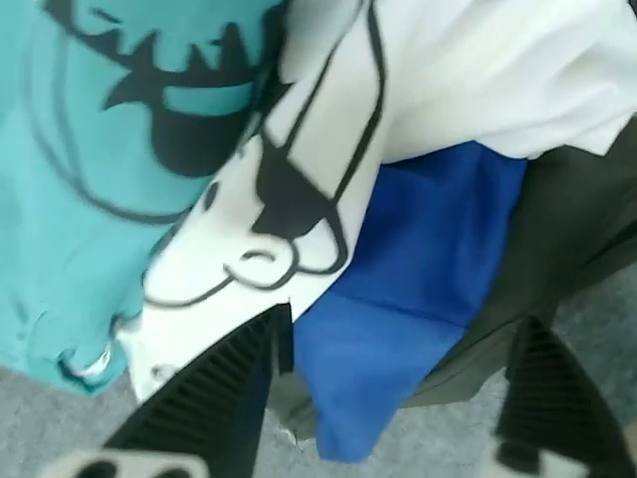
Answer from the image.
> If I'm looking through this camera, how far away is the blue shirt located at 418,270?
17.0 centimetres.
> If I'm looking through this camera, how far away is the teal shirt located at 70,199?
17.3 centimetres.
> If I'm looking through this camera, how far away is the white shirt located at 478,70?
14.5 centimetres.
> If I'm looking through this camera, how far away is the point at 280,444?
26.4 centimetres.
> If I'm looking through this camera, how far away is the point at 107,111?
15.8 centimetres.
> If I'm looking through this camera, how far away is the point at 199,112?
15.5 centimetres.
